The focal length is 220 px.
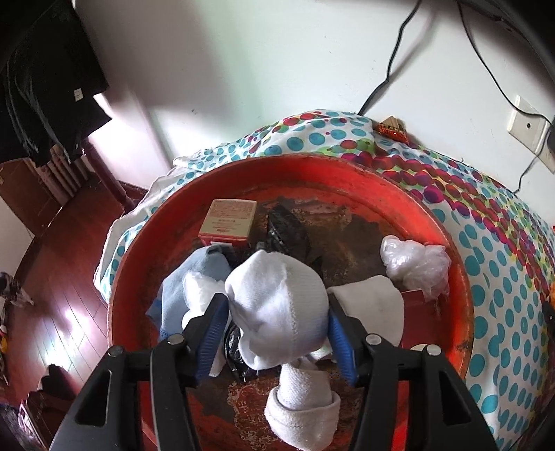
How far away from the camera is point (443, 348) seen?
119mm

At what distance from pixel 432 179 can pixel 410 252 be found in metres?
0.181

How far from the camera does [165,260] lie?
0.211 m

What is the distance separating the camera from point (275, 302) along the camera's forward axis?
9.4cm

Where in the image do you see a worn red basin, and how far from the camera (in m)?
(399,198), 0.203 m

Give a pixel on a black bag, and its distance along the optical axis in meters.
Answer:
[287,233], 0.175 meters

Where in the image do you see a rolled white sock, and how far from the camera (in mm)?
(277,306), 93 mm

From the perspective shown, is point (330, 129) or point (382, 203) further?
point (330, 129)

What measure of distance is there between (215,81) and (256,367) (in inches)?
21.96

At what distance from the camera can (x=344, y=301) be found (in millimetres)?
126

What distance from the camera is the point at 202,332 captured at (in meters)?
0.076

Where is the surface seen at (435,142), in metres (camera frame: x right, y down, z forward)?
(0.300, -0.164, 0.305)

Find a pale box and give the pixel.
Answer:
(228, 222)

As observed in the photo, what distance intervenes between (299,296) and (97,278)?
0.521 meters

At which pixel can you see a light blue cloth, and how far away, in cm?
(175, 295), 15.0 cm

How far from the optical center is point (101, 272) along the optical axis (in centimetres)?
36.3

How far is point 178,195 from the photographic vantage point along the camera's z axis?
0.221 meters

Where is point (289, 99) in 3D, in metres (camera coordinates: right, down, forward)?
(0.026, -0.267, 0.396)

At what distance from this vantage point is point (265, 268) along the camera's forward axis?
10.2cm

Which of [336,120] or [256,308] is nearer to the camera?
[256,308]

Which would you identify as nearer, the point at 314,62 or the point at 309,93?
the point at 314,62
